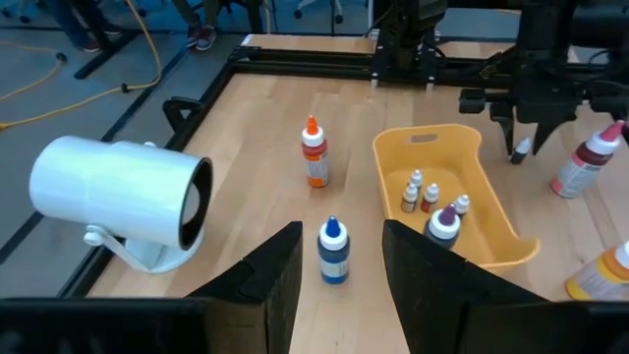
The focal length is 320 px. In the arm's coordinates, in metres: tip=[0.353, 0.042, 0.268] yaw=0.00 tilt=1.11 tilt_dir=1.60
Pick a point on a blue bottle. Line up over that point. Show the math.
Blue bottle: at (334, 252)
Going straight down, the gripper lands: below the picture
Error right in the picture ≈ -0.005 m
Error up in the picture ≈ 0.107 m
Picture right, in the arm's axes = (cos(yaw), sin(yaw)) = (cos(0.00), sin(0.00)) = (1.000, 0.000)
Picture up, in the arm's axes = (-sin(yaw), cos(yaw)) = (0.000, 1.000)
Move = error right × picture right + error up × picture up = -0.005 × (1.000, 0.000) + 0.107 × (0.000, 1.000) = (-0.005, 0.107) m
Goal = tip + move = (0.353, 0.042) + (-0.005, 0.107) = (0.348, 0.149) m
Distance to move = √((-0.005)² + 0.107²) = 0.107 m
Lined up before moving (within 0.02 m)? 0.107 ≥ 0.02, so no
